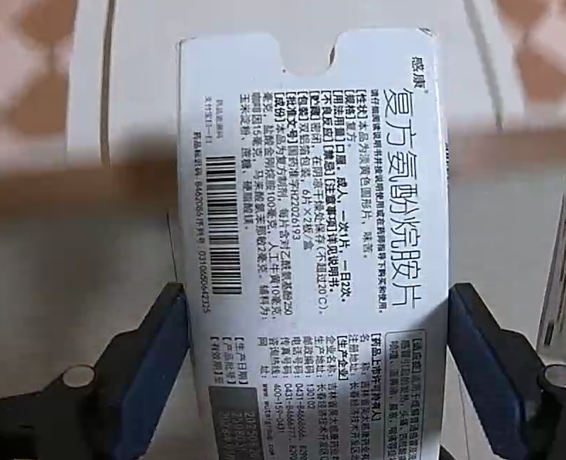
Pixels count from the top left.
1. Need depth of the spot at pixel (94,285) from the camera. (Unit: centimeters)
About 89.9 centimeters
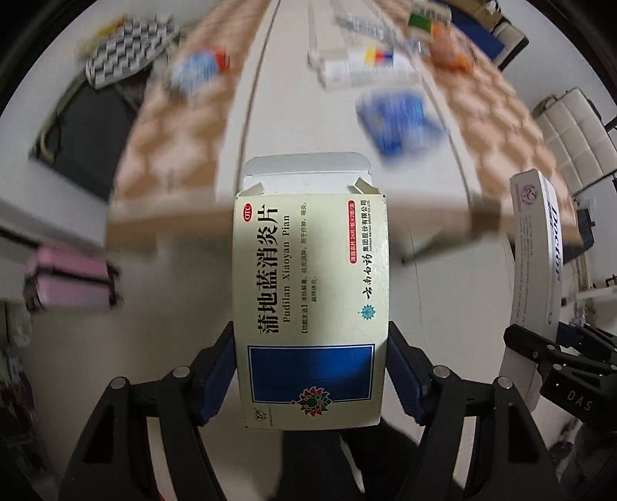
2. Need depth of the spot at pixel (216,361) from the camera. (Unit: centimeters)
About 8.3 centimeters
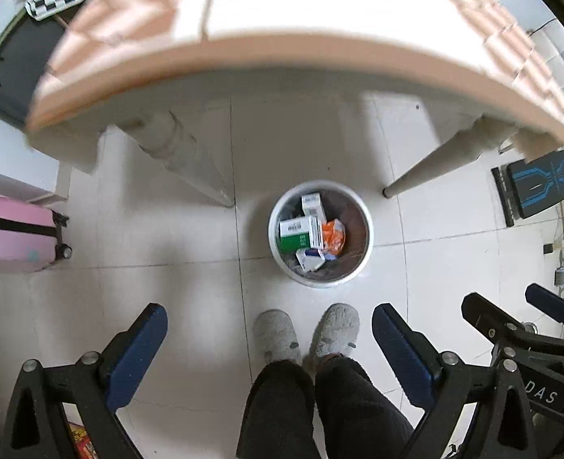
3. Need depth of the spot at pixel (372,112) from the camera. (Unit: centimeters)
About 87.4 centimeters
